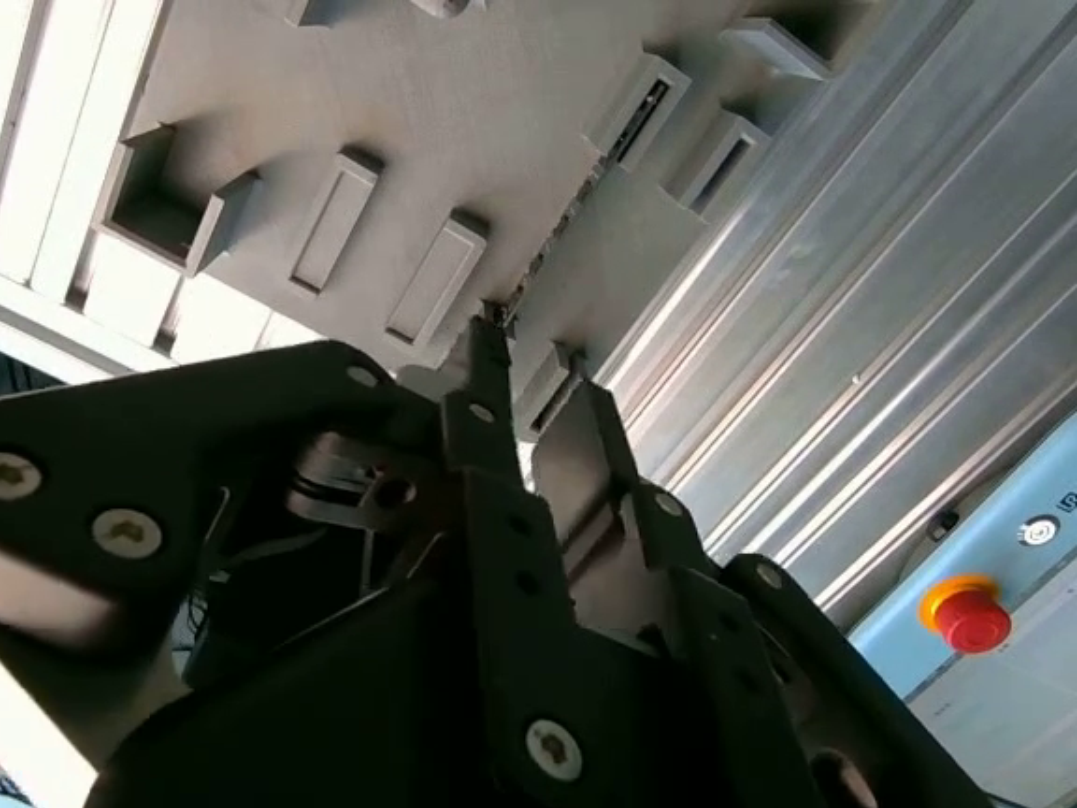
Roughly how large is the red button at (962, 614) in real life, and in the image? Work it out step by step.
Real size ≈ 3.6 cm
Opposite edges: (947, 578), (979, 654)
Apparent size = sqrt((979 - 947)^2 + (654 - 578)^2) = 82 px
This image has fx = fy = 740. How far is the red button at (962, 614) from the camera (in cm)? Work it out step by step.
Distance from the camera = focal length * real size / apparent size = 740 * 3.6 / 82 = 32.5 cm
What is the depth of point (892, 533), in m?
0.38
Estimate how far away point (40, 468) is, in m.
0.07
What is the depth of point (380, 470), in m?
0.11
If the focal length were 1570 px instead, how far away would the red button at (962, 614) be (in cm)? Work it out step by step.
Distance from the camera = focal length * real size / apparent size = 1570 * 3.6 / 82 = 68.9 cm
